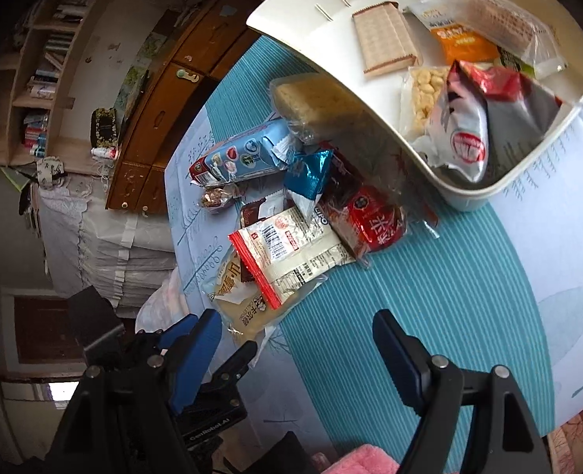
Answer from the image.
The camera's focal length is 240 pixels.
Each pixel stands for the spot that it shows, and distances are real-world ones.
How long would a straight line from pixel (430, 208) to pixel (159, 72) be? About 91.9 cm, straight-line.
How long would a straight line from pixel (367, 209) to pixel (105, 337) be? About 18.1 cm, straight-line.
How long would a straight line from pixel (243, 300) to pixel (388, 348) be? About 17.2 cm, straight-line.
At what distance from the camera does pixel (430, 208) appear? Its depth is about 16.0 cm.
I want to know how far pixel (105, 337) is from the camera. 9.3 cm.
